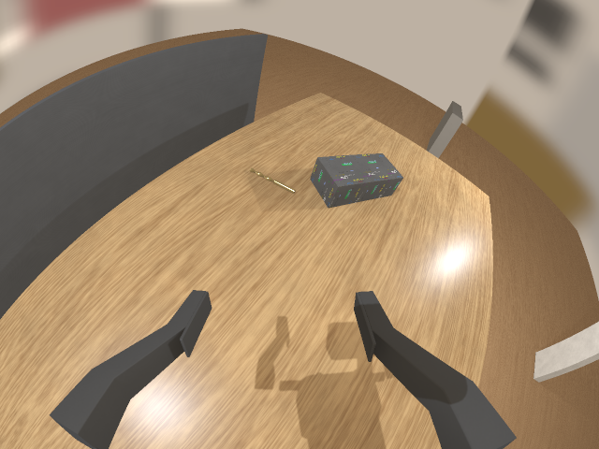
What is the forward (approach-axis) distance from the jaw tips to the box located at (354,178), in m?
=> 0.284 metres.
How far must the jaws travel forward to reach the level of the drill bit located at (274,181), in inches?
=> 11.9 inches.
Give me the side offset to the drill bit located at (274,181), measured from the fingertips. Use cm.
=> Left: 3.2 centimetres.
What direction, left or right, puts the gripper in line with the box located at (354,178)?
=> Right.
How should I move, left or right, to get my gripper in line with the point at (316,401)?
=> Right.
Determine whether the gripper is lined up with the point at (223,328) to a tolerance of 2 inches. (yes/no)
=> No.
